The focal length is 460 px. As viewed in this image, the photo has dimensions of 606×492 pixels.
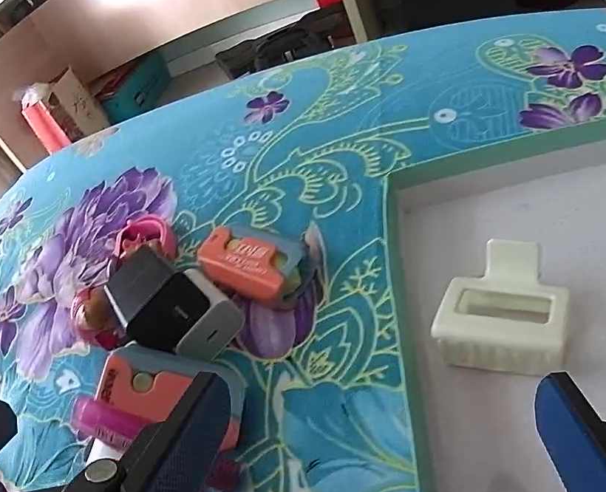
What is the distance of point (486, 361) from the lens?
0.542 feet

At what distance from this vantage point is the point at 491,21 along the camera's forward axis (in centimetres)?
34.4

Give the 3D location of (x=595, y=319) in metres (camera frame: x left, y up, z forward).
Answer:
(-0.125, -0.032, 0.165)

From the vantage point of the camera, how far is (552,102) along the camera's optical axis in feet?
0.85

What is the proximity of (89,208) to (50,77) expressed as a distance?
142.0 cm

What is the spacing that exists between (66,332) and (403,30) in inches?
50.90

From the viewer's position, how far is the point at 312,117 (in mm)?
340

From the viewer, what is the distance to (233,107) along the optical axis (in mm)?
400

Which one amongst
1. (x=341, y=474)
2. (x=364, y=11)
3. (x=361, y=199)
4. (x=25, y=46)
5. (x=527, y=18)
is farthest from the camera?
(x=25, y=46)

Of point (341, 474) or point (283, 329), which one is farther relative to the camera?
point (283, 329)

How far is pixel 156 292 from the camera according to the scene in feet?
0.69

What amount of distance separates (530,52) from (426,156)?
0.14 m

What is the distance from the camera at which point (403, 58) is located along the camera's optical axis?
0.35 meters

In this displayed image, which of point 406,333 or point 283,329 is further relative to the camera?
point 283,329

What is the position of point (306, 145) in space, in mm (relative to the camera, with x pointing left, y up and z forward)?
(-1, 73, 323)

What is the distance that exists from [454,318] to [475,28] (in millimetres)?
301

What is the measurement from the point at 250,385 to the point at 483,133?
0.674 feet

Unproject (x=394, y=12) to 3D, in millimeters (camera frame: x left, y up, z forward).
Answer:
(-261, 738, 1268)

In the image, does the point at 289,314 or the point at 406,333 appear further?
the point at 289,314

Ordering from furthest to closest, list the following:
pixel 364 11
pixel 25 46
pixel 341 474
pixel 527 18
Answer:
1. pixel 25 46
2. pixel 364 11
3. pixel 527 18
4. pixel 341 474

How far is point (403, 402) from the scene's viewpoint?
0.18 m

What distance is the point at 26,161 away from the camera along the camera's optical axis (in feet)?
4.45
